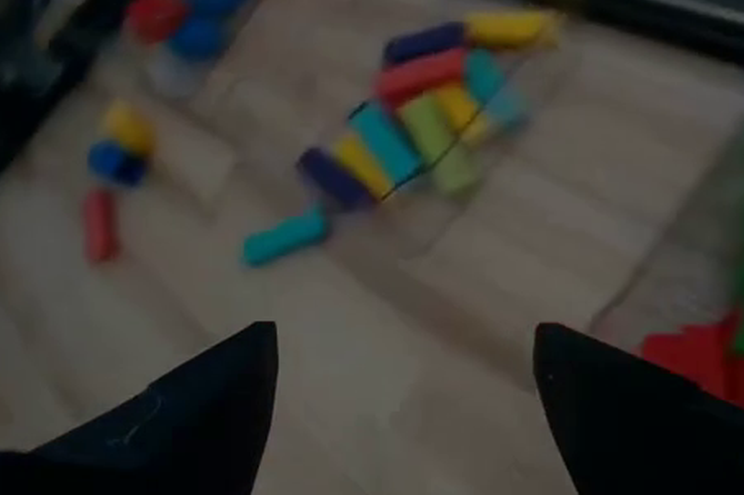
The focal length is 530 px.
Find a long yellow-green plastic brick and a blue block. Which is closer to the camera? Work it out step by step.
Long yellow-green plastic brick: at (444, 151), depth ≈ 39.2 cm
Blue block: at (415, 45), depth ≈ 44.0 cm
Comparison: 39.2 < 44.0
Closer: long yellow-green plastic brick
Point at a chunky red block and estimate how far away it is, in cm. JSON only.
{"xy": [99, 207], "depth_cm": 53.6}
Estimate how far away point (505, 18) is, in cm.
42.3
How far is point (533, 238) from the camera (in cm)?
37.3
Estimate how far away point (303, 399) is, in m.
0.395
